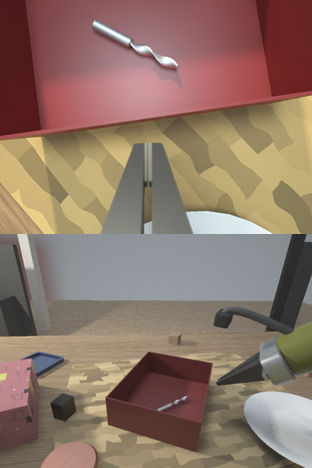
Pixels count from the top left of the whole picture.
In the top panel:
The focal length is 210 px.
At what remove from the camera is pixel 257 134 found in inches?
8.33

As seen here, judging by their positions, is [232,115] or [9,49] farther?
[232,115]

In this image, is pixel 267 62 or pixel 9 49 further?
pixel 267 62

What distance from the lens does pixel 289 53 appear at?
176 millimetres

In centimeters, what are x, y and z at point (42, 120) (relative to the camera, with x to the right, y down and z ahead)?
(-10.9, 0.4, 20.8)

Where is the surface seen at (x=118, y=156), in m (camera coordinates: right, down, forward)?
(-0.037, 0.039, 0.210)

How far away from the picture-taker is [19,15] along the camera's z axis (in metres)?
0.199

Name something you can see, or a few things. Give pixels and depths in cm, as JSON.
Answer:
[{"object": "bin", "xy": [126, 83], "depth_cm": 21.0}]

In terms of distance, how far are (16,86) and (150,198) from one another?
15.5cm

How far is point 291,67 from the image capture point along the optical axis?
176mm

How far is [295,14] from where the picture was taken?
6.42 inches

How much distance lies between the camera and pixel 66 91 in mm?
209

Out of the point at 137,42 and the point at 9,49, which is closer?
the point at 9,49

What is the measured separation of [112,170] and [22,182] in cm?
8.7

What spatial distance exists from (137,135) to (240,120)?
103 mm

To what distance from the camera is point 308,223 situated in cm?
20.8

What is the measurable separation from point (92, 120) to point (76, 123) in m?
0.015

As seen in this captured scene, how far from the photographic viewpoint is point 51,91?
209 millimetres
